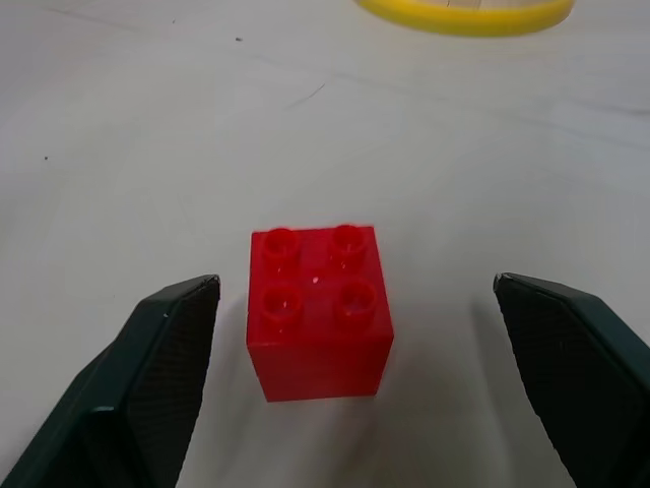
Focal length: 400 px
To fit around the red cube, the fingers should spread 3.0 centimetres.
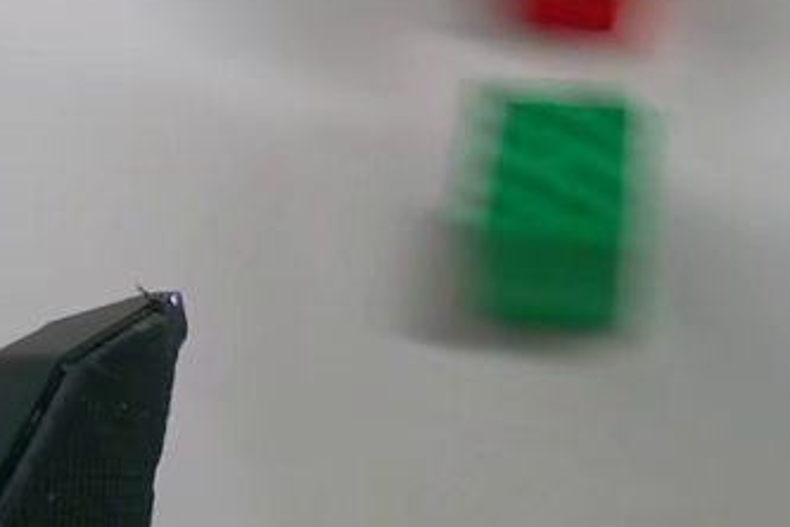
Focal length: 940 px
To fit around the green cube, the fingers should spread 2.7 centimetres.
